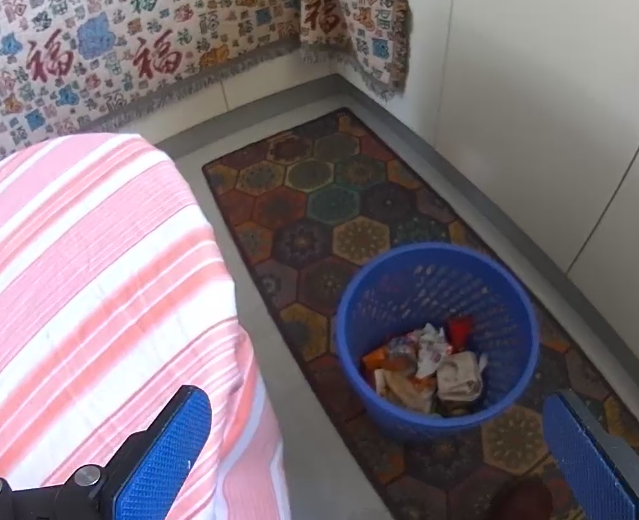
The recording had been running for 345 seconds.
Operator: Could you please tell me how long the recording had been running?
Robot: 345 seconds
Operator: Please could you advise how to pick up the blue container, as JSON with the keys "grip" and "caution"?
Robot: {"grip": "grasp it by the rim", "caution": "keep it upright so the contents do not spill"}
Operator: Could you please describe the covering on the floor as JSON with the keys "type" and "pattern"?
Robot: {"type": "mat", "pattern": "multicoloured hexagons"}
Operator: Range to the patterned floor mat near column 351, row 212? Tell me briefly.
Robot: Somewhere near 33.4 inches.
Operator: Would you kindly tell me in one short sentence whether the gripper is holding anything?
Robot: The gripper's jaws are open and not holding anything.
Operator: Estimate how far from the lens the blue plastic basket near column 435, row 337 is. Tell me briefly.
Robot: 22.4 inches.
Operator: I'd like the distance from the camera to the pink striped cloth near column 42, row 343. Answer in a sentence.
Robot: Its depth is about 8.8 inches.
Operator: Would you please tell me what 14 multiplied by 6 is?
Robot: 84
